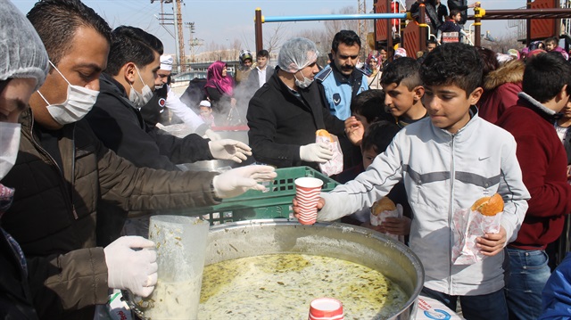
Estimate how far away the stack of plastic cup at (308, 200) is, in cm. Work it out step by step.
Edge pixels: (308, 177), (308, 225)
True size ≈ 20.3 cm
Size in the image = 225 - 177 = 48 px
Focal length ≈ 450 px
Distance from the camera = focal length · true size / size in the image = 450 · 20.3 / 48 = 190.3 cm
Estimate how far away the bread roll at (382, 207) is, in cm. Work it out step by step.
Edge pixels: (370, 212), (395, 204)
True size ≈ 14.0 cm
Size in the image = √((395 - 370)² + (212 - 204)²) = 26 px
Distance from the camera = focal length · true size / size in the image = 450 · 14.0 / 26 = 242.3 cm
